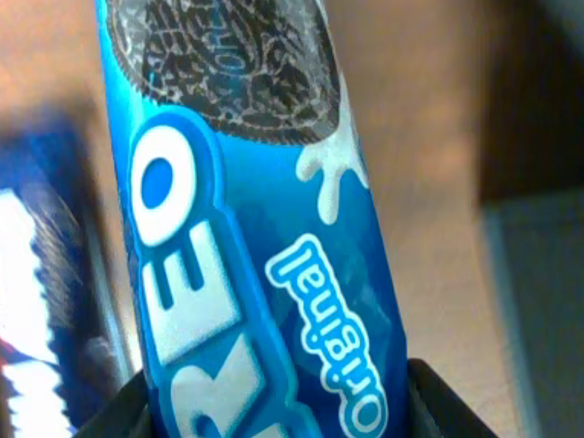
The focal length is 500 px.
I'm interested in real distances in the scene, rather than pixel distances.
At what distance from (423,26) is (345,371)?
0.118 m

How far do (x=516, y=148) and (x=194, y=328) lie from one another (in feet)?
0.398

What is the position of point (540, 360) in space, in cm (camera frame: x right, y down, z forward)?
(7.5, 4.3, 15.2)

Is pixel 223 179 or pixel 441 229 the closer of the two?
pixel 223 179

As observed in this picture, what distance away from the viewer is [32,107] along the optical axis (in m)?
0.144

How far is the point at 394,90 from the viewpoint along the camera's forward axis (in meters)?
0.151

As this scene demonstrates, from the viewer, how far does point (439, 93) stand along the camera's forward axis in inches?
5.97

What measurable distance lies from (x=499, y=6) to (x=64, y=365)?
160 millimetres

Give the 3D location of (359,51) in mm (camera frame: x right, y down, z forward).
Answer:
(20, -51, 150)

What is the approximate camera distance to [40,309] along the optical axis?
119 millimetres

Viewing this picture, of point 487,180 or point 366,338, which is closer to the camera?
point 366,338

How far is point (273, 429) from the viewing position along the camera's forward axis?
0.225ft

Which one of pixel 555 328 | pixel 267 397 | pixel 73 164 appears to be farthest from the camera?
pixel 555 328

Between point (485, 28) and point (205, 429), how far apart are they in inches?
5.54

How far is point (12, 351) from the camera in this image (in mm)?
117

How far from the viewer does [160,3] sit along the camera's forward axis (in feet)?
0.260

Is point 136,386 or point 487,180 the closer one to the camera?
point 136,386

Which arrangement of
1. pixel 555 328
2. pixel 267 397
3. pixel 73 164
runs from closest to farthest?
pixel 267 397
pixel 73 164
pixel 555 328

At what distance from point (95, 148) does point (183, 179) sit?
0.271 ft

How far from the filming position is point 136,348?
0.473 ft

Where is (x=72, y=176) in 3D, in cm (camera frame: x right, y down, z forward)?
(-5.9, -1.1, 13.1)

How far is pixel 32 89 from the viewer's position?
0.144 metres

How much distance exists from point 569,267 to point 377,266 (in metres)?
0.102
